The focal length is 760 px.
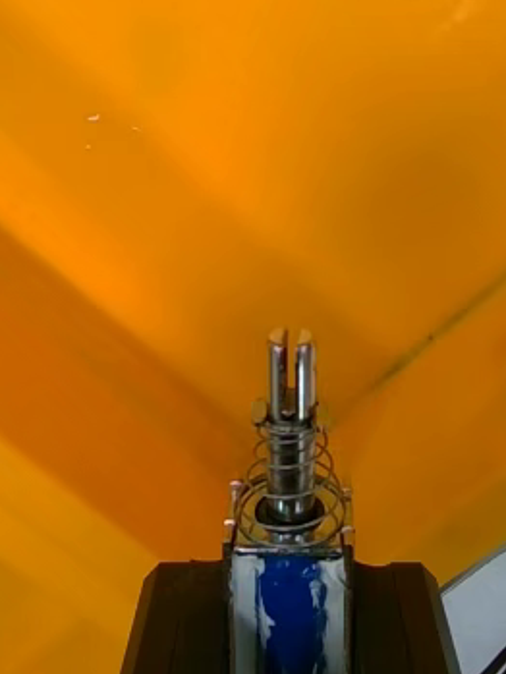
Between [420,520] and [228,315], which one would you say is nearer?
[420,520]

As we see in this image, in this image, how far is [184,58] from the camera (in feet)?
0.67

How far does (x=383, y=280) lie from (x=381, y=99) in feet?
0.18

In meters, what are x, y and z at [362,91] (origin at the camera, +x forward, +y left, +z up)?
(0.202, -0.030, 0.068)

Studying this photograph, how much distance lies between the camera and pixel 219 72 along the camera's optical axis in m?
0.20

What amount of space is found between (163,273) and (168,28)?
0.07 metres

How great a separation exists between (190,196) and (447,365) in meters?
0.09

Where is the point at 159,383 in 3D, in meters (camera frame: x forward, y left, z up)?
(0.246, 0.029, -0.014)

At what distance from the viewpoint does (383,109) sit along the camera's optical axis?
20.4 cm

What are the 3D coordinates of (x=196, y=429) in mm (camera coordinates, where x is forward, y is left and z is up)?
(245, 18, -28)

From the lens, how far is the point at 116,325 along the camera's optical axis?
0.802ft

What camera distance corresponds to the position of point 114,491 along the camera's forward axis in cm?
20.4

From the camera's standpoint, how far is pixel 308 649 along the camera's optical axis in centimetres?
9.7

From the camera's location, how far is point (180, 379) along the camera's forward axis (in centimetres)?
25.2

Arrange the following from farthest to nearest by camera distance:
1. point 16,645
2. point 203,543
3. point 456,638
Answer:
point 16,645 → point 456,638 → point 203,543

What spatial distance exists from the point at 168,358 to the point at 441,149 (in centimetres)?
10.8

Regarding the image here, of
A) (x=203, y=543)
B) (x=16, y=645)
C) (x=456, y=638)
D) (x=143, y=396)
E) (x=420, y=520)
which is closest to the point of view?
(x=420, y=520)

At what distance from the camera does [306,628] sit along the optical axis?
0.10 meters

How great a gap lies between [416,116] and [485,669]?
21.1 cm

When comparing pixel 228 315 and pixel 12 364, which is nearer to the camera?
pixel 12 364

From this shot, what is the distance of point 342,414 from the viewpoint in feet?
0.83

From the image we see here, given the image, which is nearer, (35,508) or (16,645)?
(35,508)
